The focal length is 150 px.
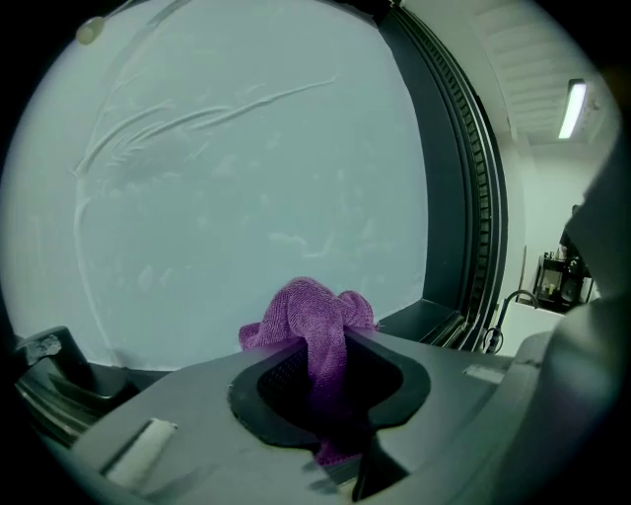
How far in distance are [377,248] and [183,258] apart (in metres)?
0.163

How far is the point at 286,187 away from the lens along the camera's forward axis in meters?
0.102

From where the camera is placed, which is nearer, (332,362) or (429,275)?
(332,362)

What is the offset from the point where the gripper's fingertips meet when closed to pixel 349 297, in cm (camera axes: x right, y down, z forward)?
(1.8, -1.9, 0.2)

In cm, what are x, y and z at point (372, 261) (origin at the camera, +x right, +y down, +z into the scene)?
(5.6, 0.8, 14.4)

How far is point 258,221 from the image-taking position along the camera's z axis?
0.318 feet

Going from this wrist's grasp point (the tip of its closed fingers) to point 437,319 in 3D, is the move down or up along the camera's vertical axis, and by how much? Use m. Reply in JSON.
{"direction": "down", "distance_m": 0.036}

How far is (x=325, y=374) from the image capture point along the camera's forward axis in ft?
0.272

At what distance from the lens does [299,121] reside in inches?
3.82

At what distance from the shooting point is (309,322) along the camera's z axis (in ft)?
0.313

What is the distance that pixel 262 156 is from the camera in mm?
91

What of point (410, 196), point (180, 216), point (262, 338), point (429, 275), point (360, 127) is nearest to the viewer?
point (180, 216)

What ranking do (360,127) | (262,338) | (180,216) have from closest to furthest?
(180,216) → (262,338) → (360,127)

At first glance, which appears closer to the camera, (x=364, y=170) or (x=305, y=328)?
(x=305, y=328)

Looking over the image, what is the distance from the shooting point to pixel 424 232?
181mm

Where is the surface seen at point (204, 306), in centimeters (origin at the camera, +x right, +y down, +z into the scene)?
(-7.9, 3.7, 8.7)

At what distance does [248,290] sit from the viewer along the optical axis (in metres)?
0.099

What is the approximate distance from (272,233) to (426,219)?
20.6 centimetres

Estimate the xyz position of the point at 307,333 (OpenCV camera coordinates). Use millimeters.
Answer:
(-6, 54, 92)

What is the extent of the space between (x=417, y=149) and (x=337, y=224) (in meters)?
0.181

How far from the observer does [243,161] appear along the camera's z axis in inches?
3.41

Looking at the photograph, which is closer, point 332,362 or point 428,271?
point 332,362

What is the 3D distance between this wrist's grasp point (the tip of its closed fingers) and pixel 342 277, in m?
0.041

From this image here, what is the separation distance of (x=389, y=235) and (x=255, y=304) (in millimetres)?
145

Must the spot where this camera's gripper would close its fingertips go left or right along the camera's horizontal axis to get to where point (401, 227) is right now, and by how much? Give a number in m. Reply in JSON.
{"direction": "right", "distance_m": 0.091}

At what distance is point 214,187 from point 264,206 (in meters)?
0.036
